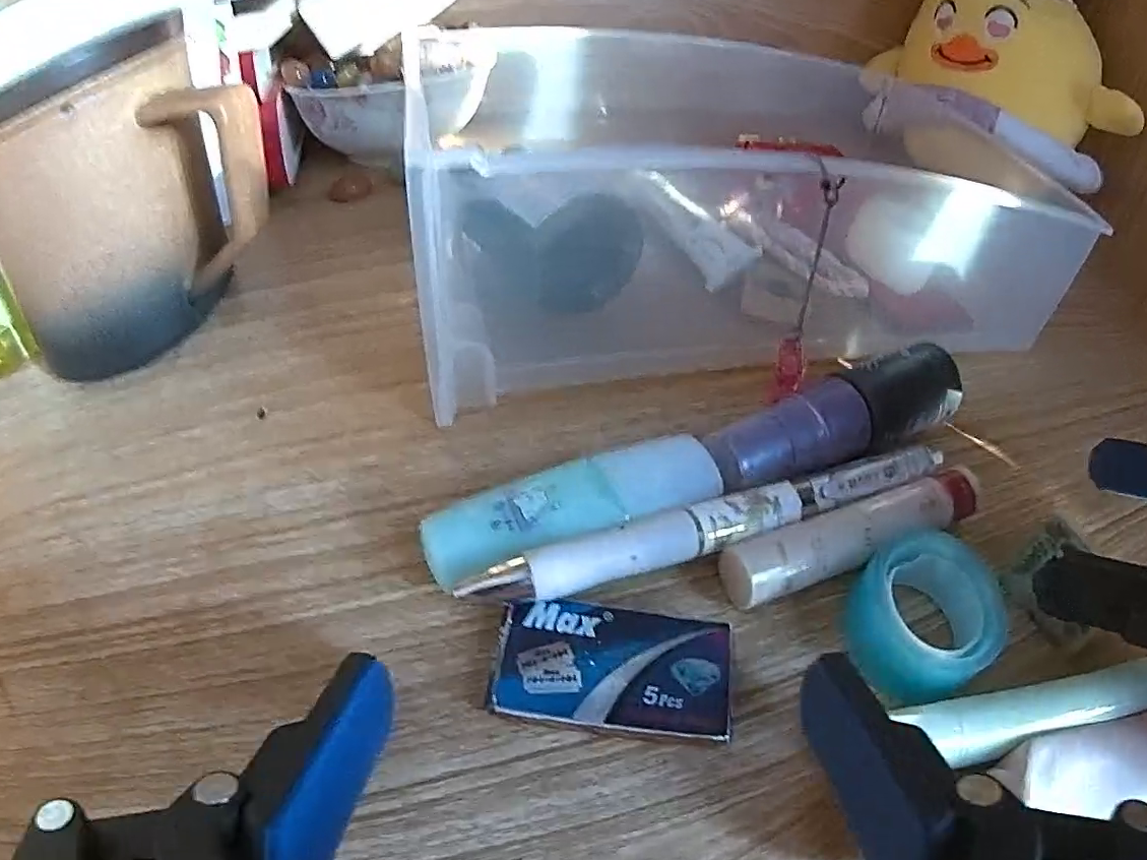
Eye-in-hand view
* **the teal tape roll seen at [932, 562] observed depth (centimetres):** 13.6
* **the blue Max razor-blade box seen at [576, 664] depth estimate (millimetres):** 121
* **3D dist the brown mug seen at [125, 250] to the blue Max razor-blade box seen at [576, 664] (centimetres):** 17.6
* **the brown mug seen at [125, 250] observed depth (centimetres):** 13.8
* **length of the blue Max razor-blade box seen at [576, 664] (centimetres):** 4.8
